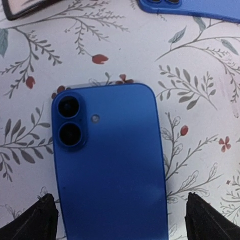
[request] Give me the in-plane correction for aiming the gripper at the blue phone at (110, 166). Give it in m. Answer in JSON. Use signs: + is right and up.
[reply] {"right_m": -0.007, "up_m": 0.013}
[request] fingertips to the blue phone at (110, 166), forward component along the gripper's axis only? Give it in m. Answer in JSON.
[reply] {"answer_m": 0.021}
